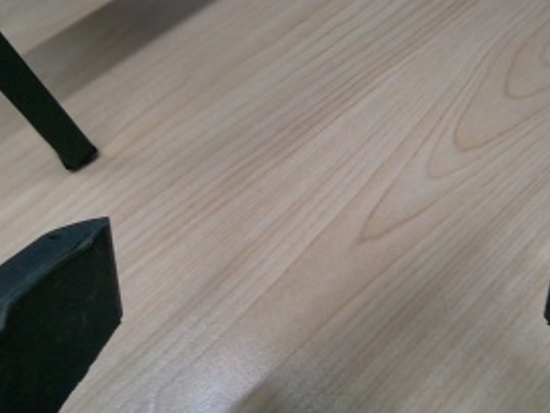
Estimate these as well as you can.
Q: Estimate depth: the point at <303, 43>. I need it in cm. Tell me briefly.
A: I'd estimate 33.3 cm.
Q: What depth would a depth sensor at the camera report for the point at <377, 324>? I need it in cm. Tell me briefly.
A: Roughly 18.7 cm from the viewpoint.
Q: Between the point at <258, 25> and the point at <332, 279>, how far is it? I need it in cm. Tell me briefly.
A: About 24.8 cm apart.
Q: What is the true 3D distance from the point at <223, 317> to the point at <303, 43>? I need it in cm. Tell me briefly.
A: The distance is about 21.9 cm.
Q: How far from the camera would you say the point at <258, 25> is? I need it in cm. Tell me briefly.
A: I'd say 36.8 cm.
